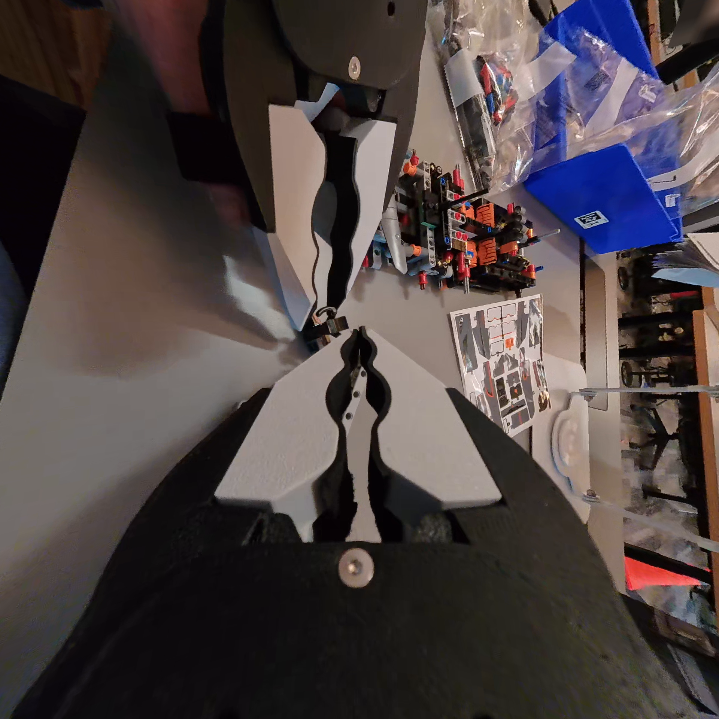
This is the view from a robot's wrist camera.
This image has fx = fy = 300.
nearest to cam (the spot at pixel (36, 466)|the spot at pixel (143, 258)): spot at pixel (36, 466)
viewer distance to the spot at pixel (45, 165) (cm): 14
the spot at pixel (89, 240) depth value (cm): 14
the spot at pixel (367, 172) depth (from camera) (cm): 14
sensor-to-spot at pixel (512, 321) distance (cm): 34
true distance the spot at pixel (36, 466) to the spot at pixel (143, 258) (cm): 10
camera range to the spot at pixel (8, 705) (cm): 12
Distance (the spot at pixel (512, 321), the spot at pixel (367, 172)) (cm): 27
